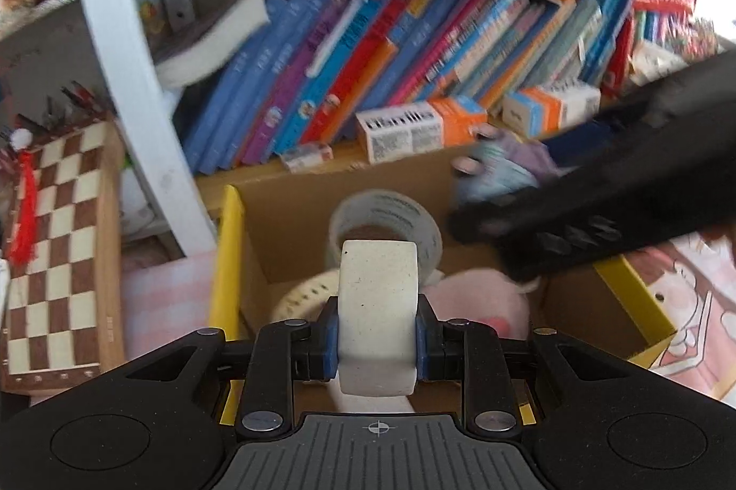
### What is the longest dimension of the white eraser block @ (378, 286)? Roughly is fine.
0.06 m

